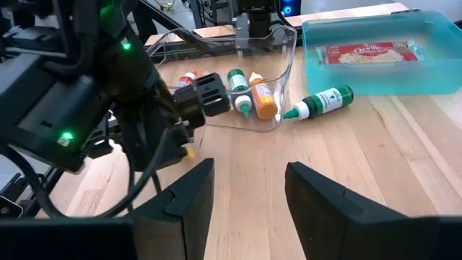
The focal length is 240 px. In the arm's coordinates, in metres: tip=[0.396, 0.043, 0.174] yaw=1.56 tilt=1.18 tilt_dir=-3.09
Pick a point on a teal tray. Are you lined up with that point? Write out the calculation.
Teal tray: pixel (426, 76)
Where the gripper would land, going straight down: below the picture
Gap right in the picture ≈ 0.278 m
Gap up in the picture ≈ 0.255 m
Picture right, in the arm's axes = (cos(yaw), sin(yaw)) = (cos(1.56), sin(1.56)) = (0.011, 1.000)
Picture up, in the arm's axes = (-sin(yaw), cos(yaw)) = (-1.000, 0.011)
Move = gap right × picture right + gap up × picture up = 0.278 × (0.011, 1.000) + 0.255 × (-1.000, 0.011) = (-0.252, 0.281) m
New position = tip + move = (0.396, 0.043) + (-0.252, 0.281) = (0.144, 0.324) m
Length of the move = √((-0.252)² + 0.281²) = 0.377 m
Lined up (within 0.02 m)? 0.377 ≥ 0.02, so no
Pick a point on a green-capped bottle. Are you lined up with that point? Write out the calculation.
Green-capped bottle: pixel (322, 102)
Where the gripper would land, going straight down: below the picture
Gap right in the picture ≈ 0.113 m
Gap up in the picture ≈ 0.231 m
Picture right, in the arm's axes = (cos(yaw), sin(yaw)) = (cos(1.56), sin(1.56)) = (0.011, 1.000)
Picture up, in the arm's axes = (-sin(yaw), cos(yaw)) = (-1.000, 0.011)
Move = gap right × picture right + gap up × picture up = 0.113 × (0.011, 1.000) + 0.231 × (-1.000, 0.011) = (-0.230, 0.116) m
New position = tip + move = (0.396, 0.043) + (-0.230, 0.116) = (0.166, 0.159) m
Length of the move = √((-0.230)² + 0.116²) = 0.258 m
Lined up (within 0.02 m)? 0.258 ≥ 0.02, so no
